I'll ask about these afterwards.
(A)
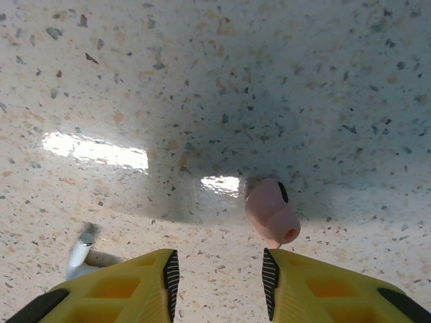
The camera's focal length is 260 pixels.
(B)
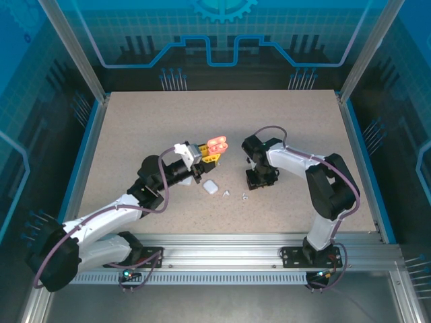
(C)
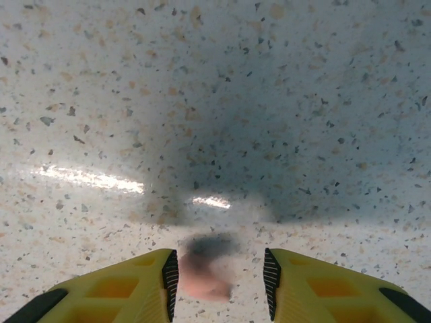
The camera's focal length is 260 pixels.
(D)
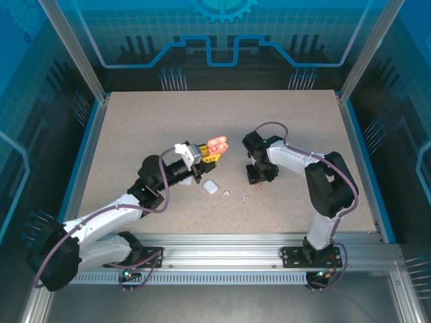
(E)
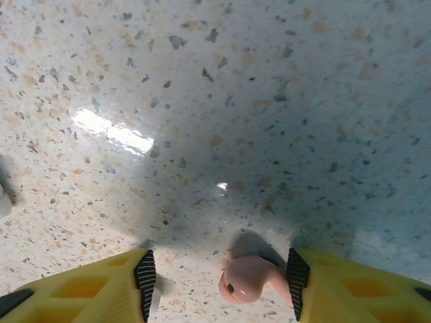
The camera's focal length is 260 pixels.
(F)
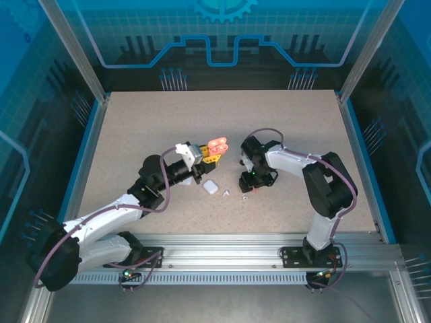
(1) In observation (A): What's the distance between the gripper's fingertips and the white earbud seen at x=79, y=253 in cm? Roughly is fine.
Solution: approximately 6 centimetres
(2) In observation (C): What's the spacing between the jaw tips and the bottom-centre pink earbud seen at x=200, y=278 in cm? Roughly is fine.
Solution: approximately 3 centimetres
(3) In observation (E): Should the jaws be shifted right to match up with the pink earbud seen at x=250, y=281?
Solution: yes
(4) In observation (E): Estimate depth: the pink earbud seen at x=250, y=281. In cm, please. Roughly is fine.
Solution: approximately 9 centimetres
